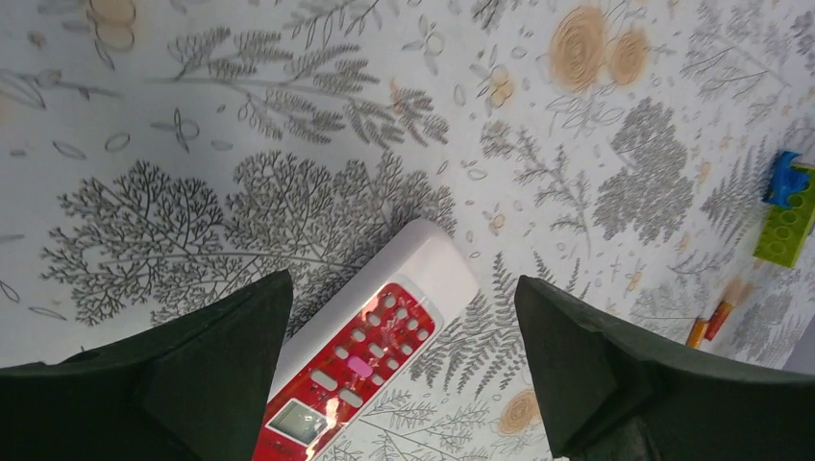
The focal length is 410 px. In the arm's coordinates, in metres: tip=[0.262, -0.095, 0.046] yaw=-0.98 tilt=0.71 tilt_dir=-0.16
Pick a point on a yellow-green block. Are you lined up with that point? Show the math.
Yellow-green block: pixel (788, 223)
Where the gripper would land if it went straight down: (359, 249)
Offset right in the picture ≈ 0.429 m
Offset up in the picture ≈ -0.058 m, after correcting for the viewing angle (in raw pixels, the point is above the landing spot)
Picture right, in the arm's axes = (cos(yaw), sin(yaw)) = (cos(-0.98), sin(-0.98)) = (0.557, -0.830)
Picture up, in the arm's axes = (-sin(yaw), cos(yaw)) = (0.830, 0.557)
Move = offset right · picture right + offset up · picture up = 0.429 · (0.557, -0.830) + (-0.058) · (0.830, 0.557) = (0.191, -0.388) m
New position = tip + move = (0.262, -0.095) + (0.191, -0.388) = (0.453, -0.483) m
Length of the move = √(0.191² + (-0.388)²) = 0.432 m
Lined up (within 0.02 m)? 0.432 ≥ 0.02, so no
